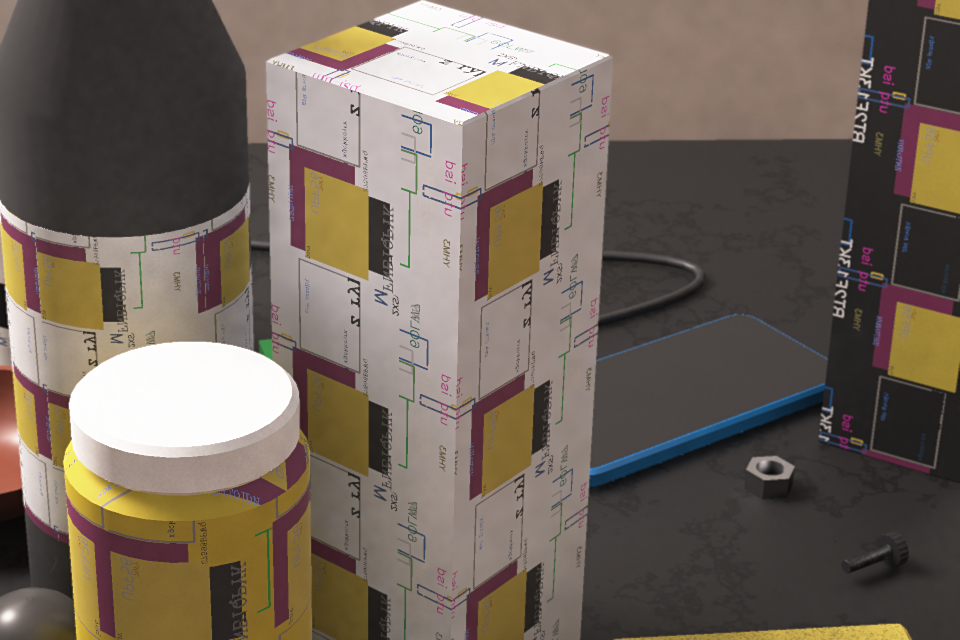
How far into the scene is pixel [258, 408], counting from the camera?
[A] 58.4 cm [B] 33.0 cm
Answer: [A]
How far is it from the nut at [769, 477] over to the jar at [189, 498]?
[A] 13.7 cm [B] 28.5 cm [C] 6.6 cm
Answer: [B]
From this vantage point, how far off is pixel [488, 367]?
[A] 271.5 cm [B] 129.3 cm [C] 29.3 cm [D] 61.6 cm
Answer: [D]
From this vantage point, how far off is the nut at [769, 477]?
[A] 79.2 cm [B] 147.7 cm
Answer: [A]
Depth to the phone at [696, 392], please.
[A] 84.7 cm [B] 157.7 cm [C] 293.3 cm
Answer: [A]
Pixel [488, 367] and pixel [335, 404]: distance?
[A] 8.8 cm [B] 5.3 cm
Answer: [B]
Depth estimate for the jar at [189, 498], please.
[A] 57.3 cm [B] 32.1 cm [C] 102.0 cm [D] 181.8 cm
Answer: [A]
